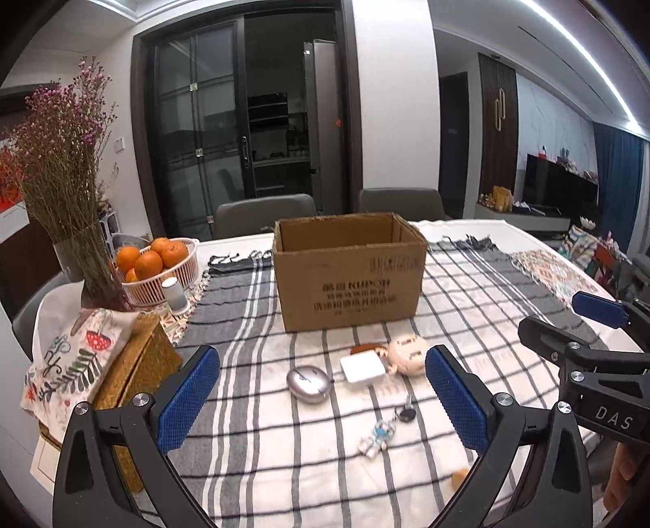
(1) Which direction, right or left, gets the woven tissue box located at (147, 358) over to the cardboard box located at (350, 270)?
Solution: Right.
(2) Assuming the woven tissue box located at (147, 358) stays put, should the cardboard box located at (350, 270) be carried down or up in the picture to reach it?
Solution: Down.
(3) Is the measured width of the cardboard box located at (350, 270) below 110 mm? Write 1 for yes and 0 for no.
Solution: 0
